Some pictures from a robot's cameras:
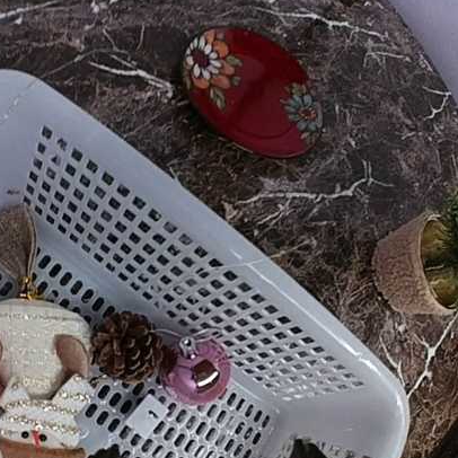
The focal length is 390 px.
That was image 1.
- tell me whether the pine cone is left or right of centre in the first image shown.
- left
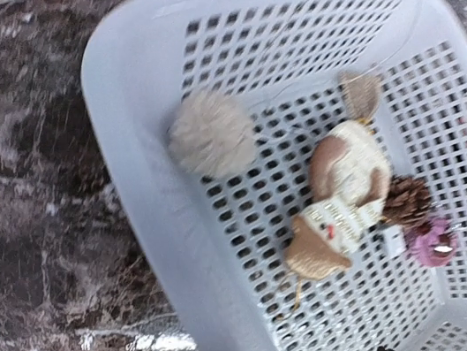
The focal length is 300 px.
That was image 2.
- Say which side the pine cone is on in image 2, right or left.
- right
